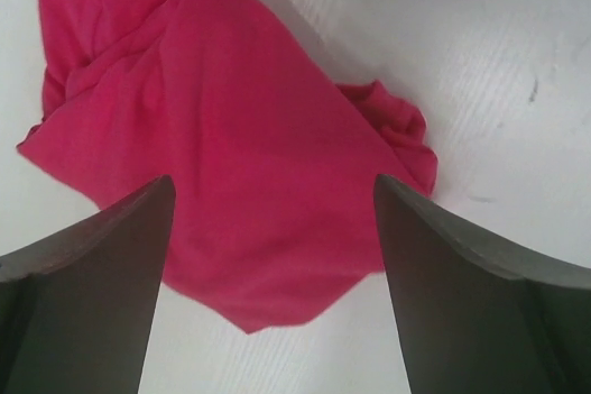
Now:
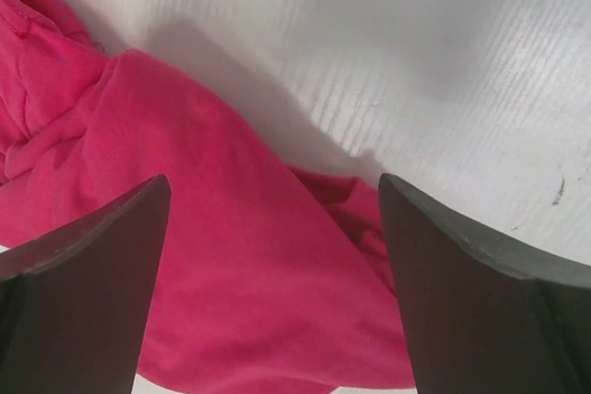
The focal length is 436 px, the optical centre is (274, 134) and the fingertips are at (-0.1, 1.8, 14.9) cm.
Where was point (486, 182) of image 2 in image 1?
[477, 84]
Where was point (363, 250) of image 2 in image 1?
[385, 139]
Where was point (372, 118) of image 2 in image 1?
[388, 37]
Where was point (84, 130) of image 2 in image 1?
[151, 44]
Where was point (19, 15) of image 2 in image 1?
out of view
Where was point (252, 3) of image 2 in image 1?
out of view
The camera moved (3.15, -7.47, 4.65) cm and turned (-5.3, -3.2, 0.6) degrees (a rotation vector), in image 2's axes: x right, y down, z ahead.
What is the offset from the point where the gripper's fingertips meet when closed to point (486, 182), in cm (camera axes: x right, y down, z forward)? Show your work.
Match in image 1: (477, 84)
Lens distortion: small
Corrected for the turn = (477, 84) rotated by (5.3, 3.2, -0.6) degrees = (510, 38)
Disparity in y = 38 − 182 = -144 px
Pixels from centre = 38 − 134 = -96 px
Depth = (focal length × move down − pixels from centre × move ahead) ÷ disparity = (436 × (-7.47) − (-96) × 4.65) ÷ (-144) = (-3256.92 − (-446.4)) ÷ (-144) = -2810.52 ÷ (-144) = 19.5 cm
Right of the camera = (x − centre x) × depth ÷ focal length = (486 − 274) × 19.5 ÷ 436 = 9.5 cm
Down from the camera = (y − centre y) × depth ÷ focal length = (182 − 134) × 19.5 ÷ 436 = 2.1 cm
Offset = (right, down, depth) − fingertips = (9.5, 2.1, 19.5) − (-0.1, 1.8, 14.9) = (9.6, 0.3, 4.6) cm
Would the fingertips close on that exact spot? no
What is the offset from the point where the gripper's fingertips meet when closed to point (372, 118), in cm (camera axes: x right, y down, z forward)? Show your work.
Match in image 1: (388, 37)
Lens distortion: small
Corrected for the turn = (388, 37) rotated by (5.3, 3.2, -0.6) degrees = (416, -10)
Disparity in y = -10 − 118 = -128 px
Pixels from centre = -10 − 134 = -144 px
Depth = (focal length × move down − pixels from centre × move ahead) ÷ disparity = (436 × (-7.47) − (-144) × 4.65) ÷ (-128) = (-3256.92 − (-669.6)) ÷ (-128) = -2587.32 ÷ (-128) = 20.2 cm
Right of the camera = (x − centre x) × depth ÷ focal length = (372 − 274) × 20.2 ÷ 436 = 4.5 cm
Down from the camera = (y − centre y) × depth ÷ focal length = (118 − 134) × 20.2 ÷ 436 = -0.7 cm
Offset = (right, down, depth) − fingertips = (4.5, -0.7, 20.2) − (-0.1, 1.8, 14.9) = (4.6, -2.5, 5.3) cm
Would the fingertips close on that exact spot? no
